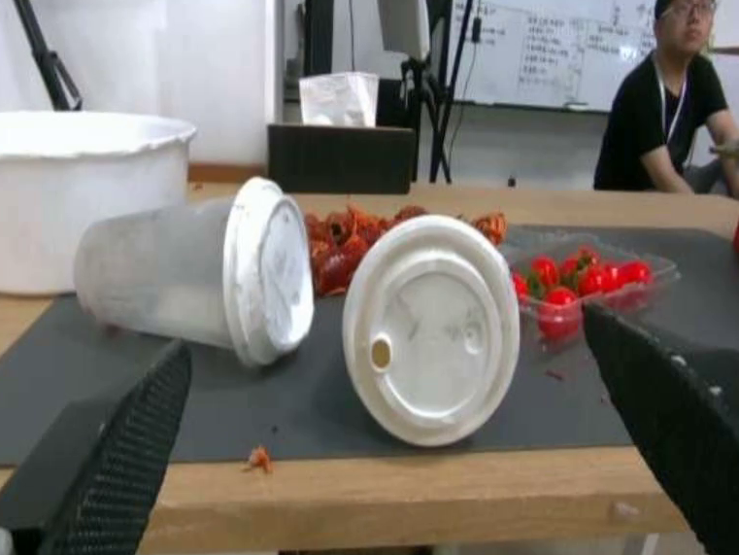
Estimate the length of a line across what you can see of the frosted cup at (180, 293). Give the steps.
Actual size ≈ 15.2 cm
Endpoints: (96, 317), (308, 257)
Apparent size = √((308 - 96)² + (317 - 257)²) = 220 px
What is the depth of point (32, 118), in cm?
49.3
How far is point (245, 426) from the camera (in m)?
0.264
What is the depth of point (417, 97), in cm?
213.8
